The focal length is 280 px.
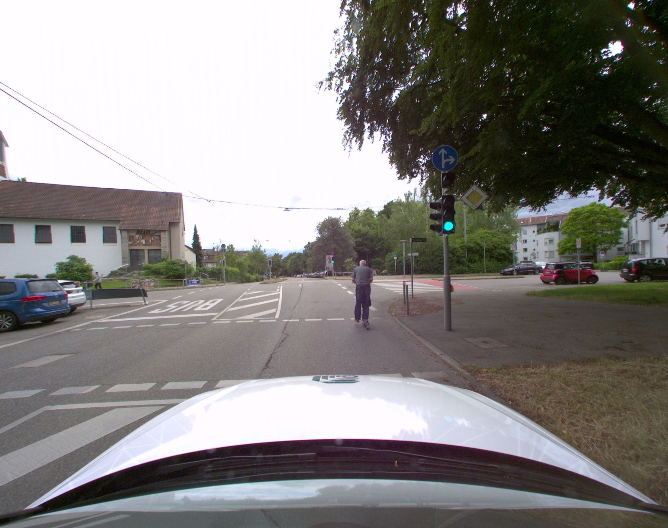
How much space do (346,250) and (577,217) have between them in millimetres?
40690

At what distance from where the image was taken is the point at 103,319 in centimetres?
981

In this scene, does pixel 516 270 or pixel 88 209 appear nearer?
pixel 516 270

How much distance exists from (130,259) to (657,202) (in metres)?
47.5

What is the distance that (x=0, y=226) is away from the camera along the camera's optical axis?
32.8 metres

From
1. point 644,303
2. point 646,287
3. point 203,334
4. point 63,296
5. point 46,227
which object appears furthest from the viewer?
point 46,227

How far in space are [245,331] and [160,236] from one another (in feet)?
123

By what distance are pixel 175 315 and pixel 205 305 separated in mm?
2599

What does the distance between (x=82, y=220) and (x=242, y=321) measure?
1605 inches

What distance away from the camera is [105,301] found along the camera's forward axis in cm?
1648

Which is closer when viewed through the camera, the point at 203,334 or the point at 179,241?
the point at 203,334

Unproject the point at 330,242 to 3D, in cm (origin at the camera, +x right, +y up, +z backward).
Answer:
(-64, 337, -4609)

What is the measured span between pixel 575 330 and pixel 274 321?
730 centimetres

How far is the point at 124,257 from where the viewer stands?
35655 mm

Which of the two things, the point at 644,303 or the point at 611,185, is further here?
the point at 611,185

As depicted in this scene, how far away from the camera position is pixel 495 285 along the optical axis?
1972cm

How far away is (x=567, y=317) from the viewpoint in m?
7.13

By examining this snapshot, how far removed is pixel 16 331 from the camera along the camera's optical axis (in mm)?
8456

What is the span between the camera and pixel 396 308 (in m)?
10.6

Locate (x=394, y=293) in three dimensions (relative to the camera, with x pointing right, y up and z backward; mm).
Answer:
(3457, -1699, -16117)

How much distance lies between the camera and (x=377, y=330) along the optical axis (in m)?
7.02

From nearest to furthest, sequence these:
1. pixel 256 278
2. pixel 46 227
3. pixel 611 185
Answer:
pixel 611 185 < pixel 46 227 < pixel 256 278

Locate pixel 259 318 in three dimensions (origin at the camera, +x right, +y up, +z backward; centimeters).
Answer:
(-241, -172, -899)
